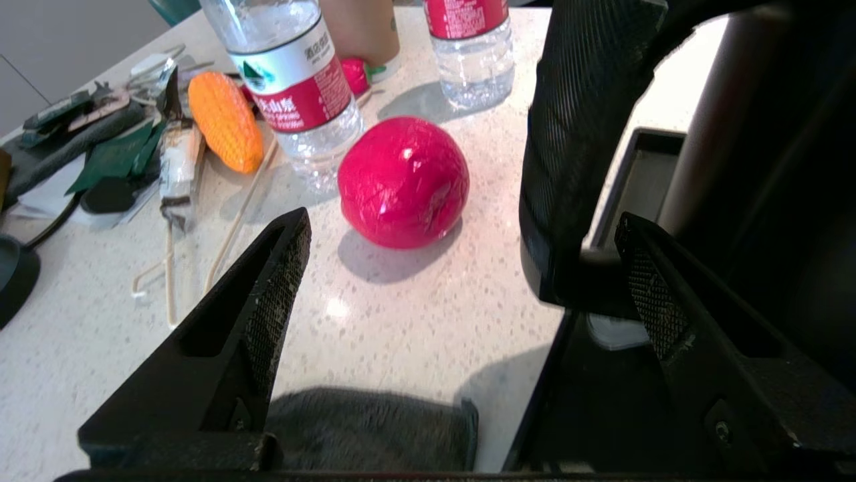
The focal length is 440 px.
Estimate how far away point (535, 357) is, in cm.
22.4
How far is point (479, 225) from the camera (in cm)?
28.6
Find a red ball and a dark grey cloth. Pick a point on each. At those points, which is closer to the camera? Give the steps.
Red ball: pixel (402, 171), depth ≈ 23.8 cm
Dark grey cloth: pixel (343, 429), depth ≈ 21.2 cm
Depths: 21.2 < 23.8
Closer to the camera: dark grey cloth
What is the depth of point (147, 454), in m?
0.061
